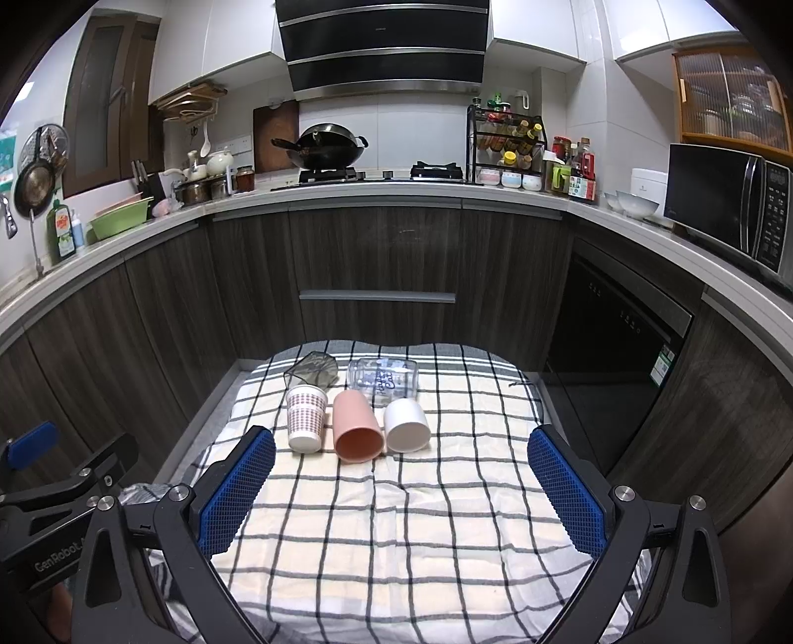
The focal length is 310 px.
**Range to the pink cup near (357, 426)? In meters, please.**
That's 0.402m.

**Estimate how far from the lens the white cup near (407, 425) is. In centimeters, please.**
That's 42.3cm.

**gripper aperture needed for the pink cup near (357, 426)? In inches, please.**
2.6in

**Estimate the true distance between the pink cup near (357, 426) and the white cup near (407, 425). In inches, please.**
Estimated: 2.8in.

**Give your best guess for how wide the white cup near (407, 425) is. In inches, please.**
Just about 2.4in.

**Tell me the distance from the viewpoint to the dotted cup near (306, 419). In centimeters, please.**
Roughly 43.5cm.

